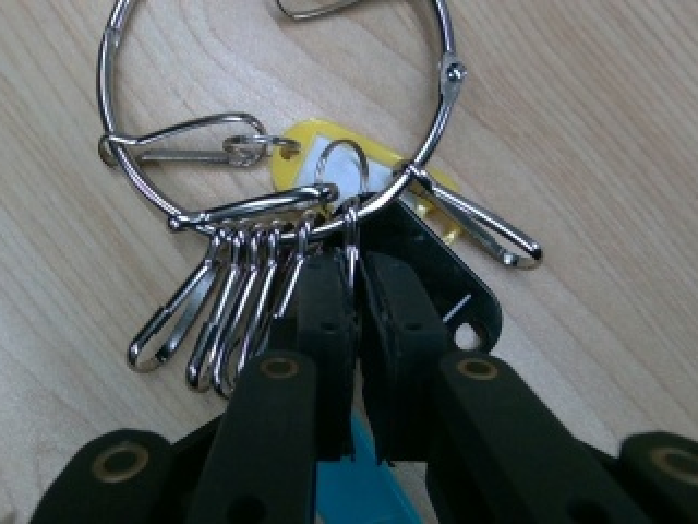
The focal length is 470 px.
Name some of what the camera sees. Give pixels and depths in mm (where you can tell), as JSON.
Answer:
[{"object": "large silver key ring", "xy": [275, 108]}, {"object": "yellow tag", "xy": [308, 149], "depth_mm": 114}, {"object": "blue tag", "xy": [352, 481], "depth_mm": 88}]

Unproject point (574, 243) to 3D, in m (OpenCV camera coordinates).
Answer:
(0.054, -0.004, 0.119)

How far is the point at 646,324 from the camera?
0.119 m

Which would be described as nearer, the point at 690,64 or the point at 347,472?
the point at 347,472

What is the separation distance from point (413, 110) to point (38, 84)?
92 millimetres

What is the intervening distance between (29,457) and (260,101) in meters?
0.099

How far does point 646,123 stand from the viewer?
12.3 centimetres

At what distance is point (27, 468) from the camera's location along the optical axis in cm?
10.1

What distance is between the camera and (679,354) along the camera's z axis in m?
0.119

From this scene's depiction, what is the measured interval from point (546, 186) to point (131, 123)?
0.335ft

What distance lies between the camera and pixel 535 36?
12.3 cm

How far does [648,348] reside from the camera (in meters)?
0.119

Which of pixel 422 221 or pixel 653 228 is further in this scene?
pixel 653 228

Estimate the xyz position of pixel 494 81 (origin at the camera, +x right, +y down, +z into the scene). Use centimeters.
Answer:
(3.6, -4.5, 12.1)

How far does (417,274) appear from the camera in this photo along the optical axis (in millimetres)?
95

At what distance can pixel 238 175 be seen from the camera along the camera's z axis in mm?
112

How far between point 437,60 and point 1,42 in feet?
0.353
